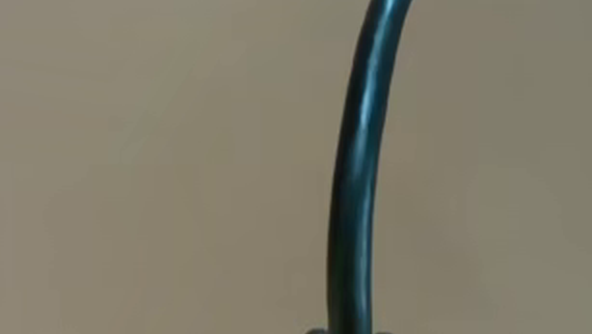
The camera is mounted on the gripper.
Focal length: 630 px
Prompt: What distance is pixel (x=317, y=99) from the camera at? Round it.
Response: 0.35 m

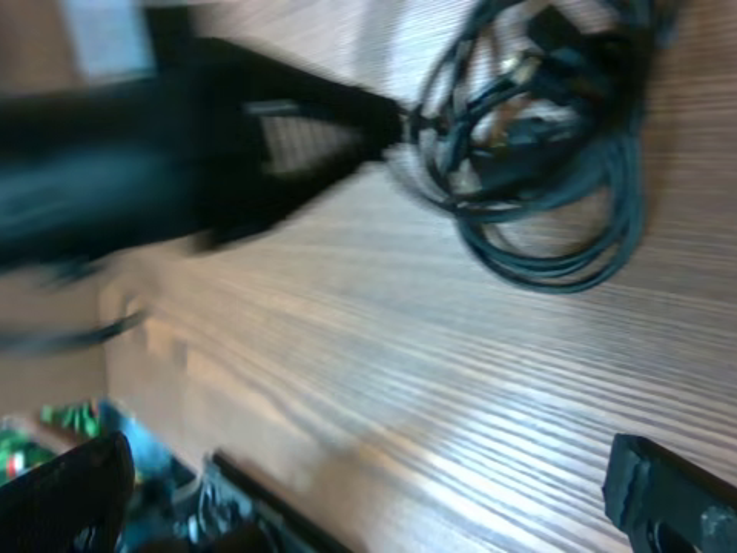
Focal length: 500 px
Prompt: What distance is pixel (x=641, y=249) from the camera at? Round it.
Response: 0.24 m

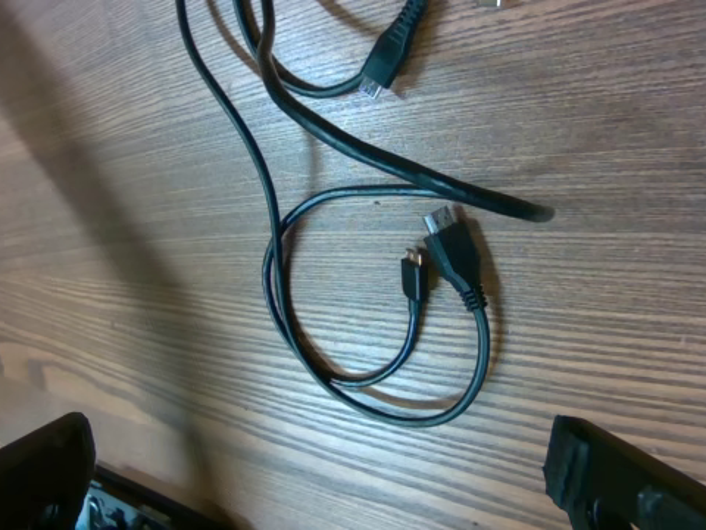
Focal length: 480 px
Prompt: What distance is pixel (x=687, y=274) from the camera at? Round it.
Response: 0.19 m

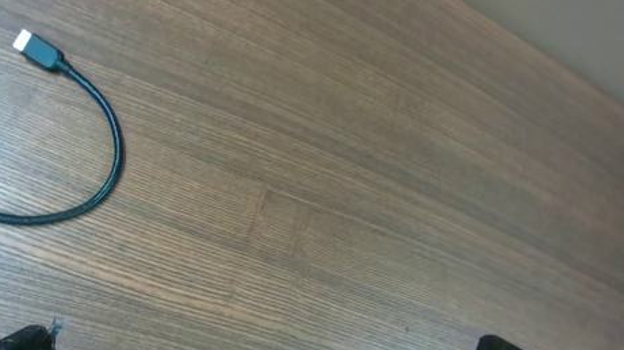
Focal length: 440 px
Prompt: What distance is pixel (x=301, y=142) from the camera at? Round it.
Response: 0.34 m

